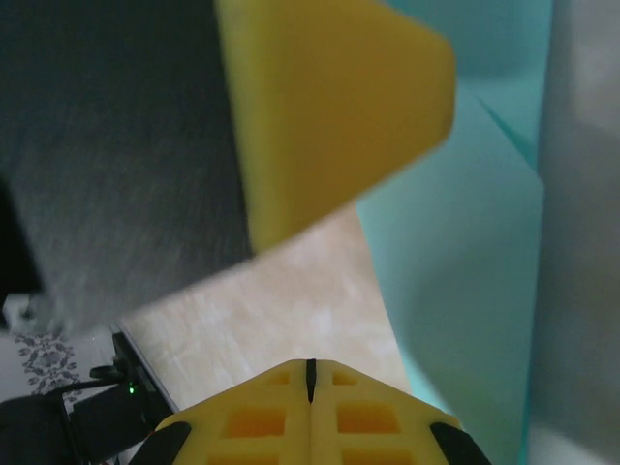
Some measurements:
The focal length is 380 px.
What's the 3D distance the spot at (118, 40) to the paper seen at (466, 261) (inches)? A rough figure will do.

3

I need the depth offset of the spot at (482, 182) relative to the spot at (118, 40), please. Give it in inches. A rough figure will do.

2

How far does the camera sit from the paper seen at (466, 261) (inches)? A rough figure will do.

4

please estimate depth for the spot at (488, 420)
Give it in inches. A rough figure will do.

4

Which of the spot at (563, 210) and the spot at (431, 320) is the camera farther from?

spot at (431, 320)

For this image, determine the depth of the spot at (395, 256). Give it in inches. A rough figure will do.

4

The spot at (422, 250) — depth (inches)? A rough figure will do.

4

For the log: distance between the spot at (482, 182) and the spot at (422, 250) (inches)? A rough figure will do.

1

